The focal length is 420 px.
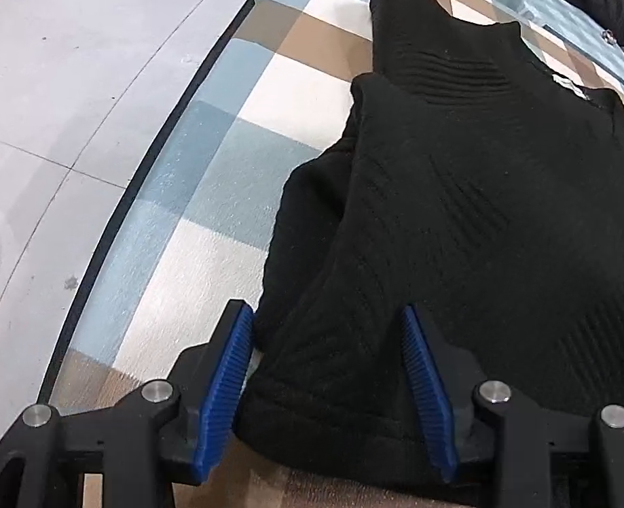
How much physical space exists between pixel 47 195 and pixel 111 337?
0.696m

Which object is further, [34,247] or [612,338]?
[34,247]

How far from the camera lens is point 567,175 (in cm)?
22.9

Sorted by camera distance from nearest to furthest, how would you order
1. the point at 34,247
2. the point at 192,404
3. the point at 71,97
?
the point at 192,404 → the point at 34,247 → the point at 71,97

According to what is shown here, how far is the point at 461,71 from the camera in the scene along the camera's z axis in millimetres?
249

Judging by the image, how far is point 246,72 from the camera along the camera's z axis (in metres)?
0.232

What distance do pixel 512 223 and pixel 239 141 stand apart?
13.6 cm

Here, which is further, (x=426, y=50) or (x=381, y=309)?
(x=426, y=50)

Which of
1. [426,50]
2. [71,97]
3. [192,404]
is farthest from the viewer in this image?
[71,97]

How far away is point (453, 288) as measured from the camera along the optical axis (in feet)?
0.484

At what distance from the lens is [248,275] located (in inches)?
6.64

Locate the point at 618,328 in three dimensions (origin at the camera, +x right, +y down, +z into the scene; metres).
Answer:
(0.139, 0.038, 0.153)

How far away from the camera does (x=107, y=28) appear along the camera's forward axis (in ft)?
3.052

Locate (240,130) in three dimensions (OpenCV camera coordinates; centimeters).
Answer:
(-3.7, -6.3, 20.8)

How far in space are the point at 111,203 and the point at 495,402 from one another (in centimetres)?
76.5

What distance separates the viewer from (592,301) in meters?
0.155

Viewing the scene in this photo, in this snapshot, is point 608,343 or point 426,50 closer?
point 608,343

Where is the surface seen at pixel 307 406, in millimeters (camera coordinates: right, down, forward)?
(-1, 43, 113)

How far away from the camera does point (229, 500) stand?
4.75 inches

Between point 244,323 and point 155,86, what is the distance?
93.3cm

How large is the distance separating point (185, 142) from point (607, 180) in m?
0.284

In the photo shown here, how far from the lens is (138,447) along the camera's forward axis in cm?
6.3

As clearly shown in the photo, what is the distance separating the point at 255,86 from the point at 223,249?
11.1cm
